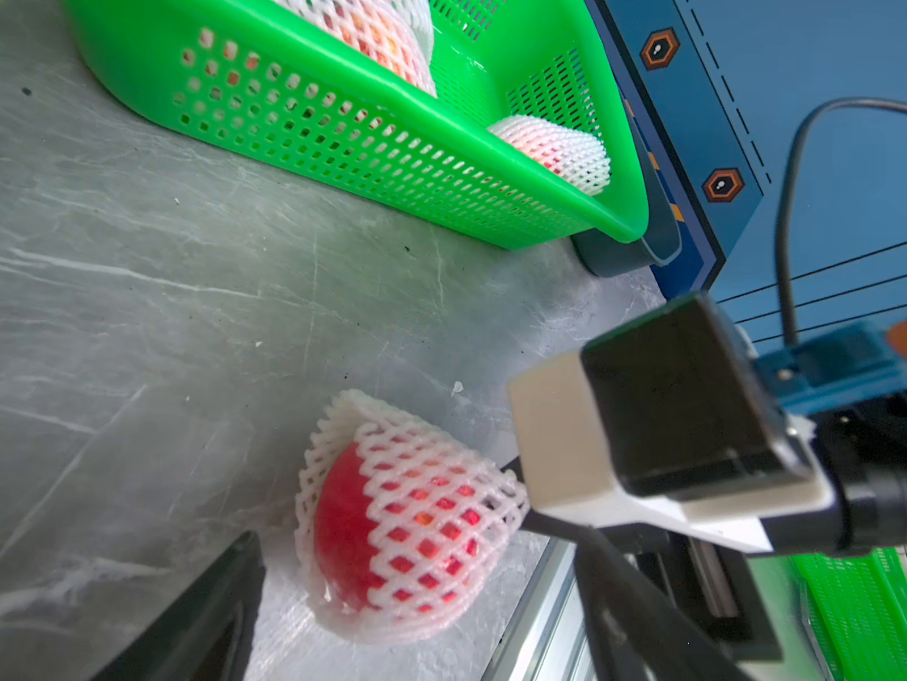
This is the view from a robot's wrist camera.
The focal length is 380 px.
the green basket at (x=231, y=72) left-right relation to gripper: Left.
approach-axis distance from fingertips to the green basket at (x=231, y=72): 106 mm.
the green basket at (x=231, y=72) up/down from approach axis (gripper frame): Up 106 mm.
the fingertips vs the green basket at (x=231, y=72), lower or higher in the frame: Lower.
